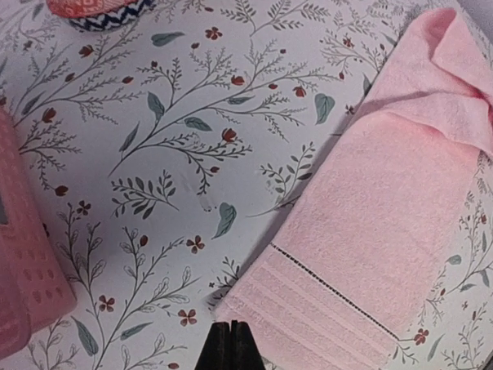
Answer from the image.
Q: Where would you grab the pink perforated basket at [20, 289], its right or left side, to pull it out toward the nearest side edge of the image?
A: left
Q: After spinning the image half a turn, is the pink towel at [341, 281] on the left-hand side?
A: yes
